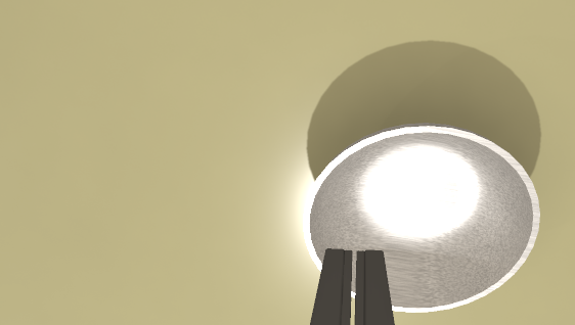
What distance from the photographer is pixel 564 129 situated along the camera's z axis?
257 millimetres

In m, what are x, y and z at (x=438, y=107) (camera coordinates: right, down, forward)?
(0.069, -0.025, 0.259)

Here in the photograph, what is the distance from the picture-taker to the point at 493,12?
0.232 metres

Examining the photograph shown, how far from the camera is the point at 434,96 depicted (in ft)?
0.840

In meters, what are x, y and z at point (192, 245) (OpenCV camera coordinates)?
(-0.050, 0.045, 0.319)

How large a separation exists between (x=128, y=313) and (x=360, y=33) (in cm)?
21.9

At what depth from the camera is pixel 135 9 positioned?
0.820 feet

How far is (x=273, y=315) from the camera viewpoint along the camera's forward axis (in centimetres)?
34.2

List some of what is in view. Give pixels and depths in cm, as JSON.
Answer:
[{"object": "bowl", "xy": [427, 213], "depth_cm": 28.6}]

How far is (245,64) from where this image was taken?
0.847 feet

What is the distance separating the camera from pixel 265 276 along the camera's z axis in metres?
0.326

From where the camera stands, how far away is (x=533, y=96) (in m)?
0.250
